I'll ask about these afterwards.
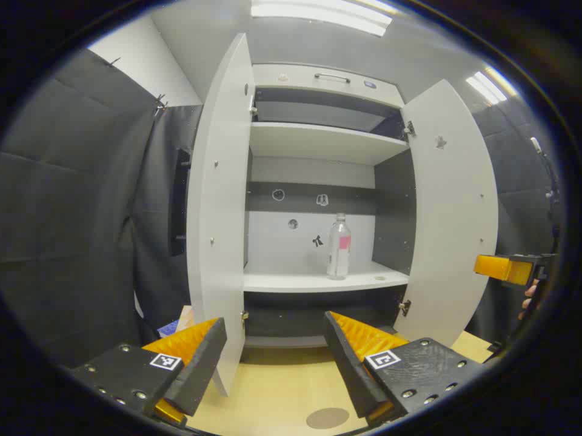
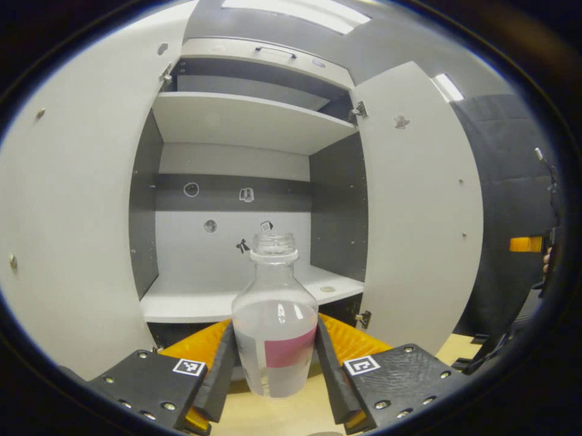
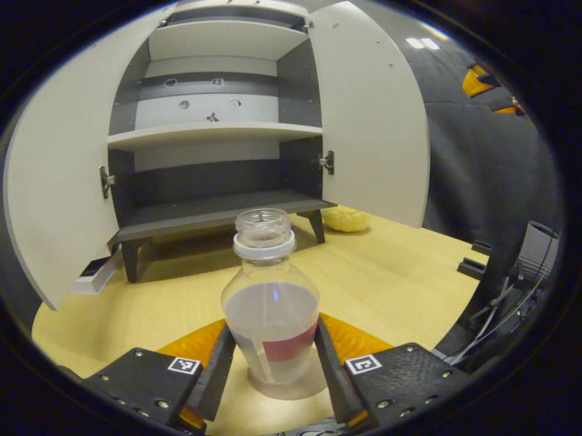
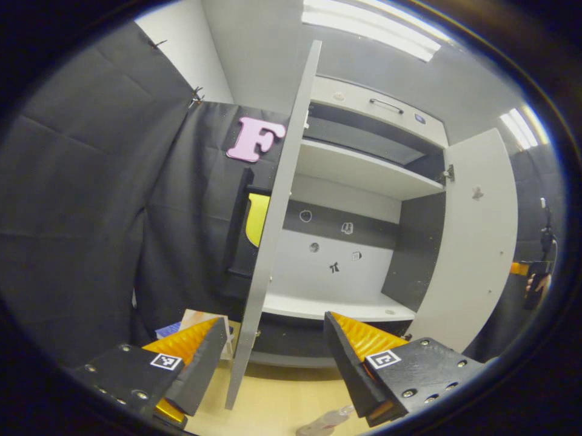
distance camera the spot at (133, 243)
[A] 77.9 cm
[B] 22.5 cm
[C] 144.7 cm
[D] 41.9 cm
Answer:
A
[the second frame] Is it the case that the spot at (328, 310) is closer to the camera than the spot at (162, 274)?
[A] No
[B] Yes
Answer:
A
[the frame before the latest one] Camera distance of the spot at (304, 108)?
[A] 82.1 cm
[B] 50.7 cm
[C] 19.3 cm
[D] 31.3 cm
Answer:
B
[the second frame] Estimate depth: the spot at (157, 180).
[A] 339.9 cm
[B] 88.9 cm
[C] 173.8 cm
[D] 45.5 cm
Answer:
D
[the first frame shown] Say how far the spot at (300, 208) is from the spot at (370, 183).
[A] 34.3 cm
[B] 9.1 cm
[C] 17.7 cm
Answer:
A
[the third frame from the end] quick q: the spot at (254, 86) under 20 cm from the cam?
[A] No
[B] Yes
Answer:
A
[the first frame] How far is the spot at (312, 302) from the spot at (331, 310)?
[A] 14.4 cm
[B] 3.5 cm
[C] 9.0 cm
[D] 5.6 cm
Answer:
C
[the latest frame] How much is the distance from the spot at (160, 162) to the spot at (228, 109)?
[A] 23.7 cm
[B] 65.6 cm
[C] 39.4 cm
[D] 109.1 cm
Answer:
B
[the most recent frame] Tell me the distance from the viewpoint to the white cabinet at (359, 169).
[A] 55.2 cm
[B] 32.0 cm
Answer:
A
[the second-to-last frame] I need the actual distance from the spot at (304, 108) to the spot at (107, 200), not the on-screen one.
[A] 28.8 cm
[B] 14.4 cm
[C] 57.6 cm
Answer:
C
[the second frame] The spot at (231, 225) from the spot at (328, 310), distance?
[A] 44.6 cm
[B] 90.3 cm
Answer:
A
